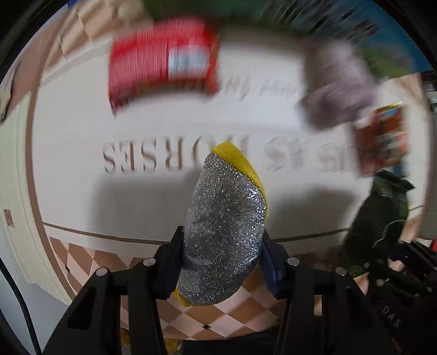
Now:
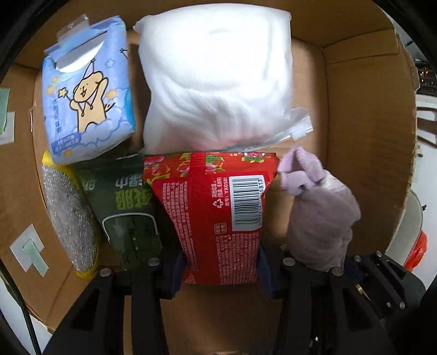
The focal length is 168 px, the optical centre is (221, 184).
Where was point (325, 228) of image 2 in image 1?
moved
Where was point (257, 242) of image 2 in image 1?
moved
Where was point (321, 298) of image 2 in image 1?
on the gripper
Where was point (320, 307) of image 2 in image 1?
on the gripper
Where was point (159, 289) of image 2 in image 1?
on the gripper
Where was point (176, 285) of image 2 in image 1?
on the gripper
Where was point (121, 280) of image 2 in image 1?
on the gripper
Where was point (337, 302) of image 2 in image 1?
on the gripper
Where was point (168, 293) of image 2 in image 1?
on the gripper
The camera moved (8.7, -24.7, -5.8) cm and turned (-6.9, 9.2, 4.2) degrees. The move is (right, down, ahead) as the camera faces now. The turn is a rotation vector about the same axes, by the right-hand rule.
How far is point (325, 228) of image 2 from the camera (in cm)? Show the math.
Same point in image 1: it moved, so can't triangulate
Depth by eye ≈ 7.2 cm
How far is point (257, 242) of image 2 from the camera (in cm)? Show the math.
Same point in image 1: it moved, so can't triangulate
Depth by eye ≈ 9.0 cm
